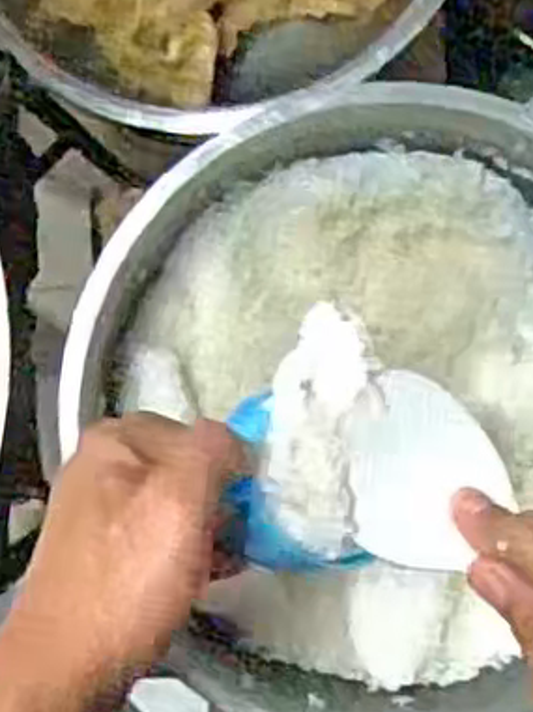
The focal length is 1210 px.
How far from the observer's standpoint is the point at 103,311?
1.912 feet

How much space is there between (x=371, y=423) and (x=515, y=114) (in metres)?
0.198

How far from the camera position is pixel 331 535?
1.519ft

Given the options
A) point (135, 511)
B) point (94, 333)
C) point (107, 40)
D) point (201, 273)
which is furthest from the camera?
point (107, 40)

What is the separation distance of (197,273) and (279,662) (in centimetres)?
21.7

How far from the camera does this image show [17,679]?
0.377 m

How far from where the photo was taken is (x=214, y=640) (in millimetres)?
671

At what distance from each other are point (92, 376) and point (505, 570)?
0.231 metres

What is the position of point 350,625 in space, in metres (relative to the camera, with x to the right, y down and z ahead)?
(0.045, 0.146, 0.667)

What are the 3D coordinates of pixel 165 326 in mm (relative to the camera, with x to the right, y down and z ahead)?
(-55, -16, 658)

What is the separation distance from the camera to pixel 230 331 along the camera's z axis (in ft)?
2.250

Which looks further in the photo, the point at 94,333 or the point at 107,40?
the point at 107,40

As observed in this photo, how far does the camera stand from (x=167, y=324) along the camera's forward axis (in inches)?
25.94

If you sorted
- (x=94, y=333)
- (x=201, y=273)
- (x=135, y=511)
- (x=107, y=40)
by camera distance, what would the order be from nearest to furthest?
1. (x=135, y=511)
2. (x=94, y=333)
3. (x=201, y=273)
4. (x=107, y=40)

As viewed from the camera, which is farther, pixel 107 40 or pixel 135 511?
pixel 107 40

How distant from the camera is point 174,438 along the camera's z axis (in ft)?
1.381

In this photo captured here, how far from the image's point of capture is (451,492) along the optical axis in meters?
0.482

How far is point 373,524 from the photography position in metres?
0.469

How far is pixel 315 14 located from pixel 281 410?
1.907ft

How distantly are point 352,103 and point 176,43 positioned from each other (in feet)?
1.187

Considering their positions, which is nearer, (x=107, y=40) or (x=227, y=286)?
(x=227, y=286)

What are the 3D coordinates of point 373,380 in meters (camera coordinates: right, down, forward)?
(0.041, 0.009, 0.479)

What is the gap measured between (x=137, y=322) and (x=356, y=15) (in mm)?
438
